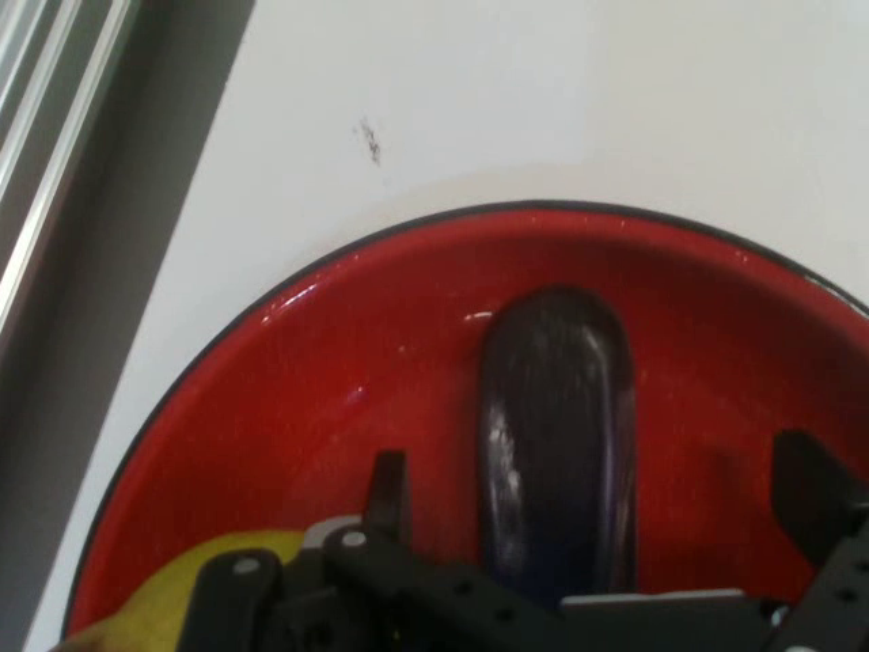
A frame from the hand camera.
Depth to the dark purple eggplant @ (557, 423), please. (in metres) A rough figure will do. approximately 0.21 metres
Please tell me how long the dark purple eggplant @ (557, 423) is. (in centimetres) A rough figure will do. approximately 8 centimetres
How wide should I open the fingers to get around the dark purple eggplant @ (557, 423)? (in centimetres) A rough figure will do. approximately 4 centimetres
